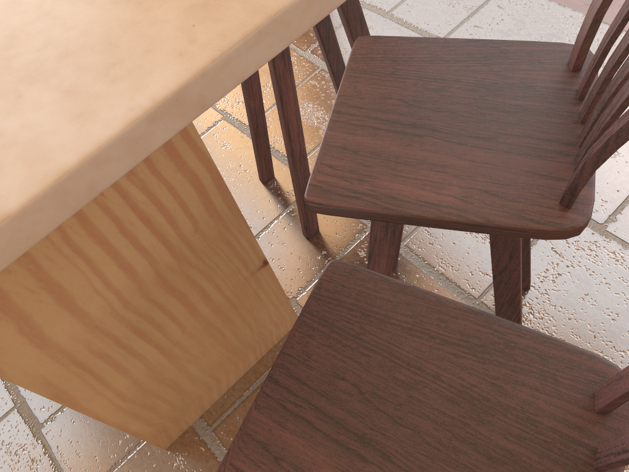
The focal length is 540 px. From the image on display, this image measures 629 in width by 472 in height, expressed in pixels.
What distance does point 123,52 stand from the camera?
487mm

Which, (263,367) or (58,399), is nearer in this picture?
(58,399)

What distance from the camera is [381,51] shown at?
3.30 feet

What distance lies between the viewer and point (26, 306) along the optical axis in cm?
92

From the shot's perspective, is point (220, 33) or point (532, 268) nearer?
point (220, 33)

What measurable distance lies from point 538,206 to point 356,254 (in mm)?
1018

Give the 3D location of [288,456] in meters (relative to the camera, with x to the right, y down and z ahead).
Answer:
(-0.03, 0.27, 0.67)

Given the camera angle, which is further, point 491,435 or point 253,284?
point 253,284

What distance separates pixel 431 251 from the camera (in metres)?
1.73

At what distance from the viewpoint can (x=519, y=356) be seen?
0.68 metres

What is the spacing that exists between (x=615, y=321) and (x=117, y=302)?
1309 mm

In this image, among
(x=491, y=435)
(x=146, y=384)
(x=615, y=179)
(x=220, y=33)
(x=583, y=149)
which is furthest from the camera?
(x=615, y=179)

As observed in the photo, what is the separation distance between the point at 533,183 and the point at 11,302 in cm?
85

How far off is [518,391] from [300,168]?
1054 mm

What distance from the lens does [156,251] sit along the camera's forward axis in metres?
1.06

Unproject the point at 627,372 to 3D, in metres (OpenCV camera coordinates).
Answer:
(0.32, 0.14, 0.56)

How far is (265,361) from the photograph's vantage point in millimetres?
1649

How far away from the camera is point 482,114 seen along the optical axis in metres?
0.89

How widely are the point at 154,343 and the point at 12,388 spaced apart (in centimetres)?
85

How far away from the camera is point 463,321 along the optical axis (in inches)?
28.2

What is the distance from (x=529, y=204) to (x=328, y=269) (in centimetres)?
31

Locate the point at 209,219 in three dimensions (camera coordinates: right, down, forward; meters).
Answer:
(-0.22, -0.03, 1.12)

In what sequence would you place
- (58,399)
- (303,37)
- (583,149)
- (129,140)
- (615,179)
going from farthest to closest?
(303,37) > (615,179) > (58,399) > (583,149) > (129,140)
